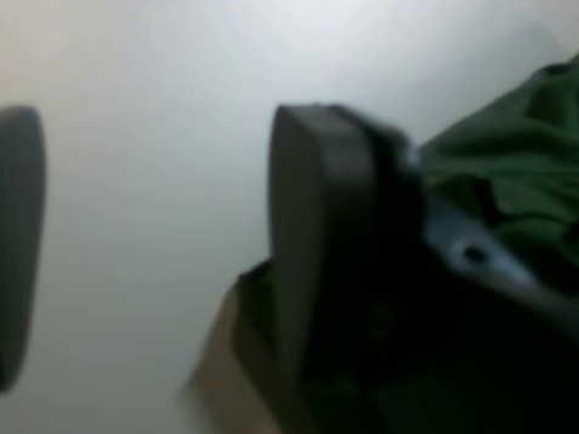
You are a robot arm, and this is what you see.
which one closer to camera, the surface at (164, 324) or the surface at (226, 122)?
The surface at (164, 324).
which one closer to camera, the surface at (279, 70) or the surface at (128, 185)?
The surface at (128, 185).
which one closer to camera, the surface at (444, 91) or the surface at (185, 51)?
The surface at (185, 51).
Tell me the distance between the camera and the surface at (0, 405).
0.185 m.
